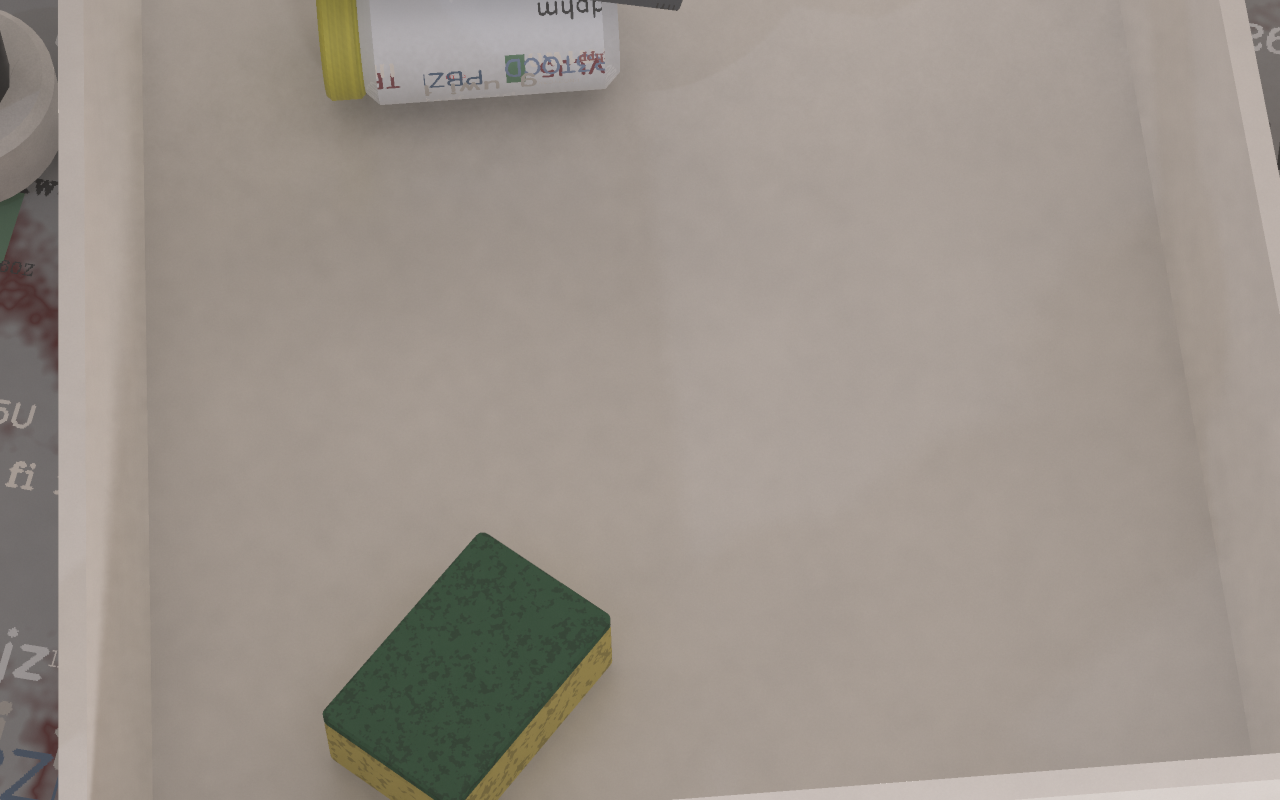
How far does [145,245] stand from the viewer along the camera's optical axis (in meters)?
1.431

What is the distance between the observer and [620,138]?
1453 millimetres

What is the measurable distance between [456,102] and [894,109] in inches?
6.66

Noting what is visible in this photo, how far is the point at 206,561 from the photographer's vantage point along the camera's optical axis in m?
1.362

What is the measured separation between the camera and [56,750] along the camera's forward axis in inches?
52.28

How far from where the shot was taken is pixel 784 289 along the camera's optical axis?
1417 millimetres

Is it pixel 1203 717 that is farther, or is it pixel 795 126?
pixel 795 126

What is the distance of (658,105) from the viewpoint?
4.792 feet

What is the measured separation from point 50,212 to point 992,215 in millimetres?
359

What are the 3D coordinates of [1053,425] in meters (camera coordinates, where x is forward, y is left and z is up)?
(1.386, -0.152, -0.009)

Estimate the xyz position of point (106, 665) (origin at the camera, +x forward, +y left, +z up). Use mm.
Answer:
(1207, 170, -85)

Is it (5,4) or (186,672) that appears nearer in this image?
(186,672)

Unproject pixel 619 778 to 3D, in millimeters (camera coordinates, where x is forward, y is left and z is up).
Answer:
(1316, 7, -132)

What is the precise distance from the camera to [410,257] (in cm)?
142.7

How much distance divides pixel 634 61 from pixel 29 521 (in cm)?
29.8

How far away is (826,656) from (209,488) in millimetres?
234

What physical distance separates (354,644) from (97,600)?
16.6 centimetres

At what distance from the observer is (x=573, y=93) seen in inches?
57.64

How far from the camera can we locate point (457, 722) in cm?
128.9

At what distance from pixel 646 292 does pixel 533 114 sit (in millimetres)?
92
